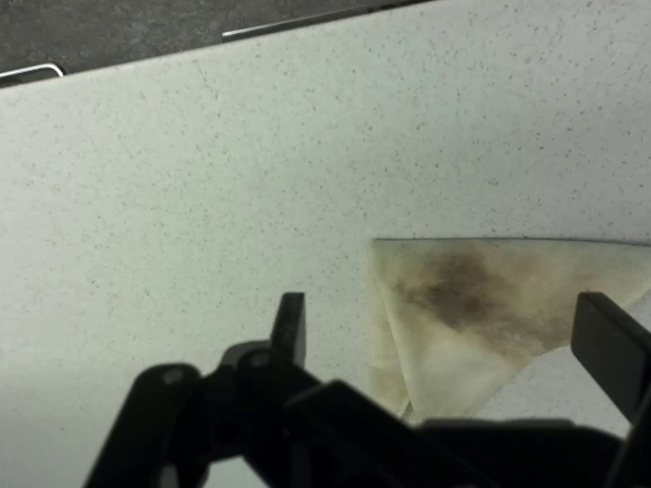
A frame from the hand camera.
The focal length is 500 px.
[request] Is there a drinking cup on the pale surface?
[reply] No, there isn't one.
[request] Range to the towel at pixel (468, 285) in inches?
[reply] 13.5
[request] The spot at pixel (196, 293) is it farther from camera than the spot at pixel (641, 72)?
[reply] yes
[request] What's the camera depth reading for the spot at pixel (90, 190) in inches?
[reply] 15.6
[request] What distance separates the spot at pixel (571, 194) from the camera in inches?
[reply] 12.8
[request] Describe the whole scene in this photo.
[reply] A pale, speckled surface fills most of the view, with a dark grey floor and bits of metal visible beyond its edge at the top. A folded, cream-coloured piece with a brown stain lies at the lower right. Dark gripper parts reach in from the bottom and right.
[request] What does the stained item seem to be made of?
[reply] It seems to be made of fabric.
